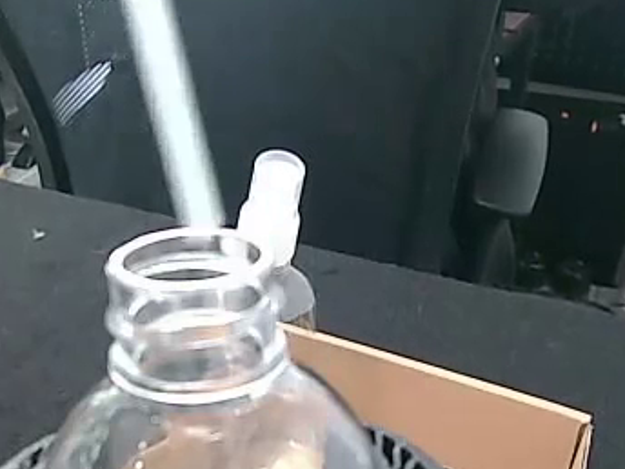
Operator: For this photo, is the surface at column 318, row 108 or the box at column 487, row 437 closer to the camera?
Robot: the box at column 487, row 437
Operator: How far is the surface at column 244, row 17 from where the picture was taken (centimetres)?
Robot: 58.8 cm
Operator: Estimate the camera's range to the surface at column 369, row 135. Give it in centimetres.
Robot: 64.2 cm
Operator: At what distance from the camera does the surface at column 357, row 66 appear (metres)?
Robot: 0.603 m
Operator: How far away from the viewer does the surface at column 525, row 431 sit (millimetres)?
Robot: 327 mm
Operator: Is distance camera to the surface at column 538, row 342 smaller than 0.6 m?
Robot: yes
